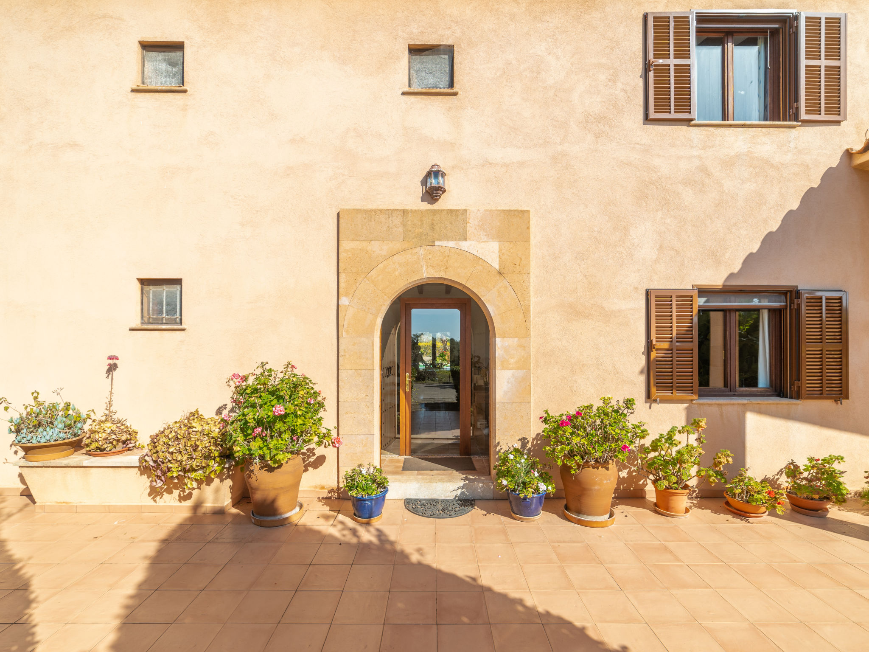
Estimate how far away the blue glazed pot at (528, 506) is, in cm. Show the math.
Edges: (506, 492), (545, 492)
Physical span ≈ 41.2 cm
Span in the image = 545 - 506 = 39 px
Focal length ≈ 390 px
Distance = focal length × physical span / span in the image = 390 × 41.2 / 39 = 412.0 cm
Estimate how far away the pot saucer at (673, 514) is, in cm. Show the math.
Edges: (653, 507), (690, 512)
Physical span ≈ 40.8 cm
Span in the image = √((690 - 653)² + (512 - 507)²) = 37 px
Distance = focal length × physical span / span in the image = 390 × 40.8 / 37 = 430.1 cm
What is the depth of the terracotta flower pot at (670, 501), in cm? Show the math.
Edges: (654, 490), (690, 490)
Physical span ≈ 38.2 cm
Span in the image = 690 - 654 = 36 px
Distance = focal length × physical span / span in the image = 390 × 38.2 / 36 = 413.8 cm
